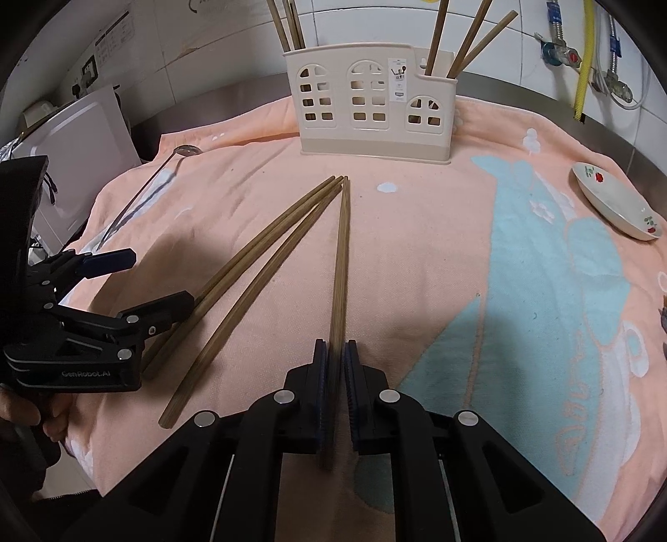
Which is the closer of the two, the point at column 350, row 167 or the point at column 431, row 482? The point at column 431, row 482
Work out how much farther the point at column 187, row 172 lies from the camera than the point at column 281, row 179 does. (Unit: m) 0.07m
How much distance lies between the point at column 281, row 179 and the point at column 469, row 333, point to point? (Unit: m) 0.24m
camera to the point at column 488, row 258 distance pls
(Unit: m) 0.16m
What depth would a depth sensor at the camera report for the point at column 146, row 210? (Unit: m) 0.28m
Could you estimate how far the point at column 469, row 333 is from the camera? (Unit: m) 0.12m
